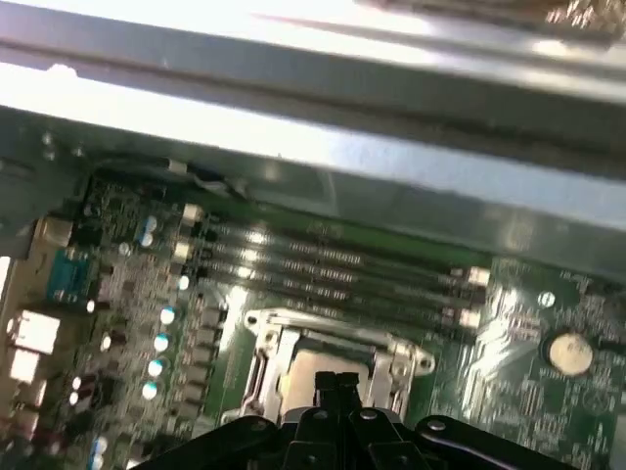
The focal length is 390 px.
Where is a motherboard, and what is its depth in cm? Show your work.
Pixel: (218, 298)
Edges: (93, 321), (609, 321)
Apparent size = 609 - 93 = 516 px
Actual size ≈ 27.6 cm
Depth = focal length · actual size / apparent size = 390 · 27.6 / 516 = 20.9 cm
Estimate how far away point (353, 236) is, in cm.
20.8
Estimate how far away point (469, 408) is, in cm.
19.7
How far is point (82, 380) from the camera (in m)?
0.208
